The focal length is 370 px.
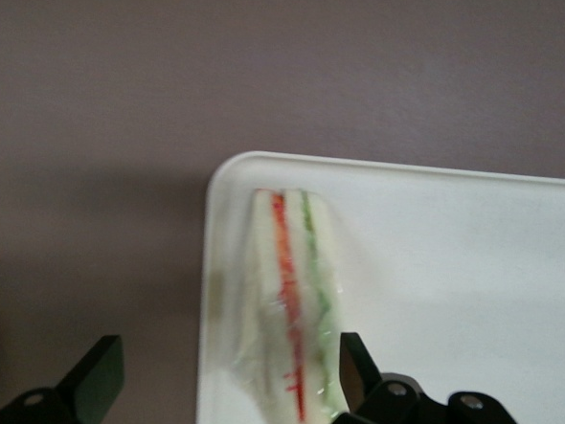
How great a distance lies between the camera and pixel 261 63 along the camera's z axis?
0.824ft

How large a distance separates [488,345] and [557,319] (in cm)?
5.2

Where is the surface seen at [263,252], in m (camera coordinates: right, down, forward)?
(-0.012, 0.026, 0.239)

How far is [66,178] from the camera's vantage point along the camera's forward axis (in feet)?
0.874

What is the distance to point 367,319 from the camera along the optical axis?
0.275 metres

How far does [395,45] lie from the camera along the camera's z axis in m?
0.247

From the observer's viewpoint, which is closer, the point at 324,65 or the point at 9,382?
the point at 324,65

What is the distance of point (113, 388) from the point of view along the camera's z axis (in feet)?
0.434

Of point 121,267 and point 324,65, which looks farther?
point 121,267

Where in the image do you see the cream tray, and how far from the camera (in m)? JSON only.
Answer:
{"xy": [468, 269], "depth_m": 0.268}

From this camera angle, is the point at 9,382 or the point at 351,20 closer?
the point at 351,20

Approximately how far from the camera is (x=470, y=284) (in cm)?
26.9

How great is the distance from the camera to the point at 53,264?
277 mm

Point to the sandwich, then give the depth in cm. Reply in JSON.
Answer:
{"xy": [292, 307], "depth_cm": 21.9}

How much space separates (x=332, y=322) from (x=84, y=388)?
144mm

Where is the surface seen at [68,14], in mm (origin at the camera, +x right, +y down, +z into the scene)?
(-144, -133, 249)

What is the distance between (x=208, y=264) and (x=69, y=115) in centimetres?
14.4

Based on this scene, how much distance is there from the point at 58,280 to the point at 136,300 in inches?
2.39

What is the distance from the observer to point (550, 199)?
259 millimetres
